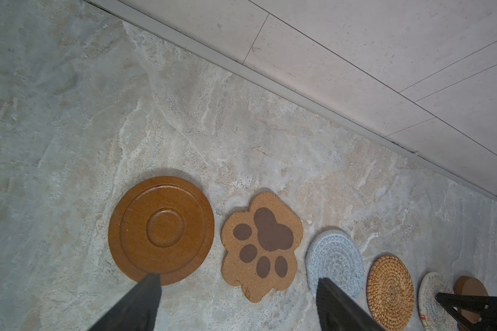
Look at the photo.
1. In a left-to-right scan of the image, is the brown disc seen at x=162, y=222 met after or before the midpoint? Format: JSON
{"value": "before"}
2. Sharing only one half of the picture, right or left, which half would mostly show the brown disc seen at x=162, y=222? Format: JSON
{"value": "left"}
